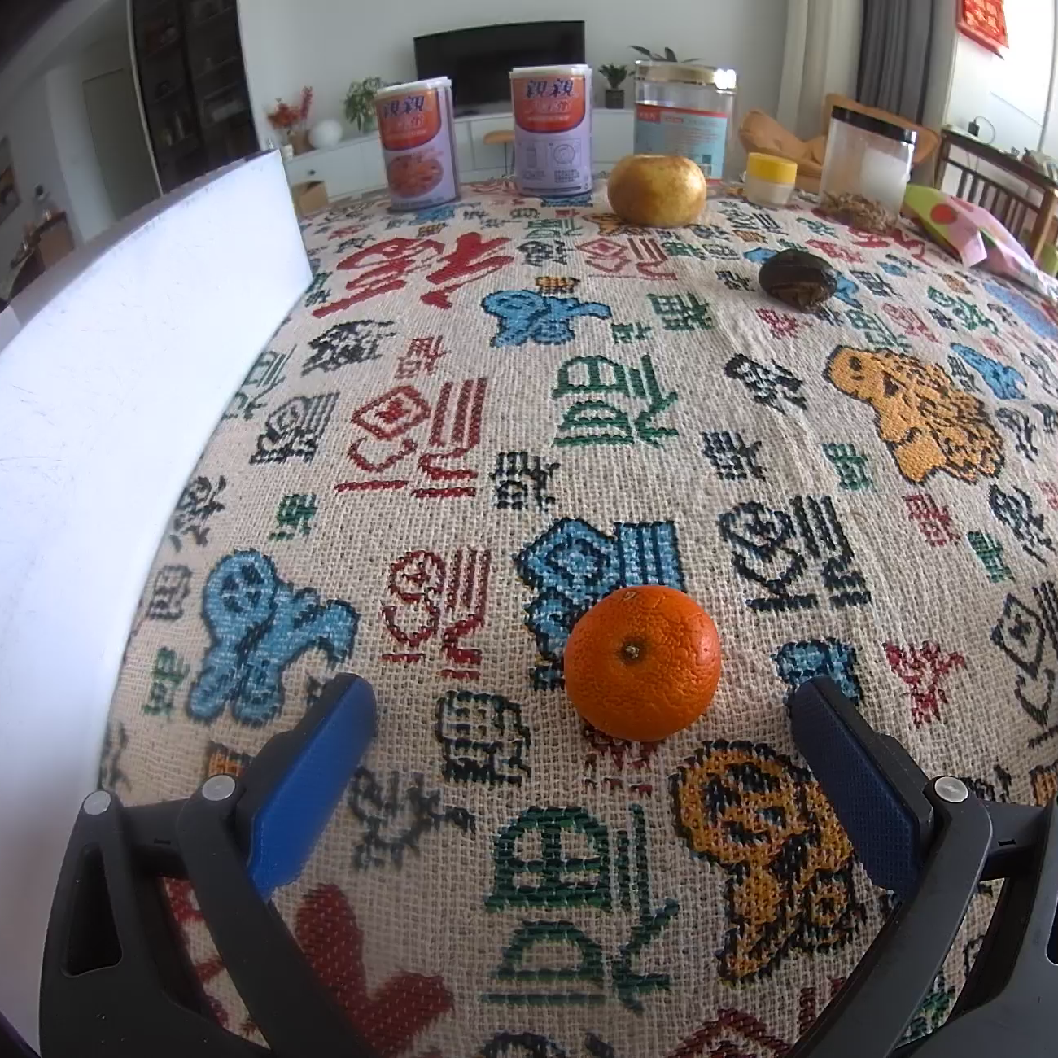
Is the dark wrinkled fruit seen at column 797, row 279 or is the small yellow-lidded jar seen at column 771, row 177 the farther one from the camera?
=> the small yellow-lidded jar
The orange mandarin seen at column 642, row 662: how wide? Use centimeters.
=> approx. 3.2 centimeters
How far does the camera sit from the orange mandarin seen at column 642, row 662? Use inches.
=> approx. 3.7 inches
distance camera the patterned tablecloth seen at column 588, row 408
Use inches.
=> approx. 6.8 inches
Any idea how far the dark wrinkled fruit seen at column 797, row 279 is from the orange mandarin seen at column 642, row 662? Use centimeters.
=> approx. 21.6 centimeters
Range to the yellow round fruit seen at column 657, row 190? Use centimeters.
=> approx. 26.4 centimeters
